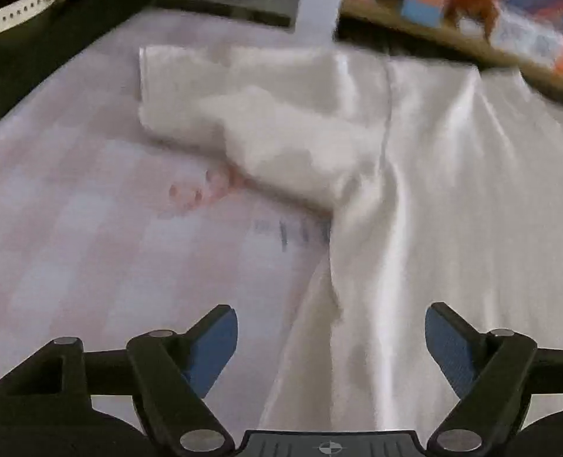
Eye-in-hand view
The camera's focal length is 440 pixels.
**Question:** Tell me how far into the scene point (107, 299) sits, measured from the camera.
**Answer:** 0.186 meters

**Question:** Is point (337, 238) more distant from the camera than 0.097 meters? (Y/N)
**Answer:** Y

**Question:** Can you see whether point (249, 100) or point (62, 334) is farther from the camera?
**Answer:** point (249, 100)

**Question:** Tell me if point (420, 301) is farther away than point (161, 363). (Y/N)
**Answer:** Y

